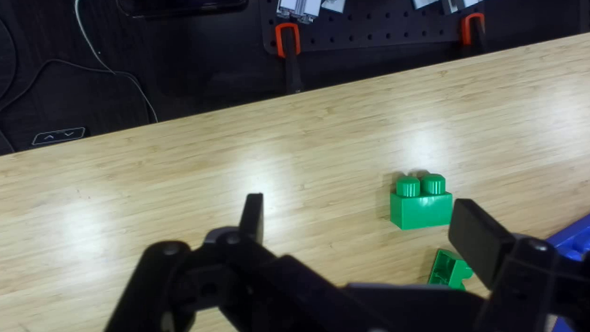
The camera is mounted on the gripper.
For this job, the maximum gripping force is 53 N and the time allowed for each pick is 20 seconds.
Seen from the camera, which is farther off, pixel (519, 266) or pixel (353, 152)?
pixel (353, 152)

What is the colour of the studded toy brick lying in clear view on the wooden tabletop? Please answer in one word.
Green

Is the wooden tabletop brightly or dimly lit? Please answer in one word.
Brightly

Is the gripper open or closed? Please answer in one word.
Open

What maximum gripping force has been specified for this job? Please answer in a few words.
53 N

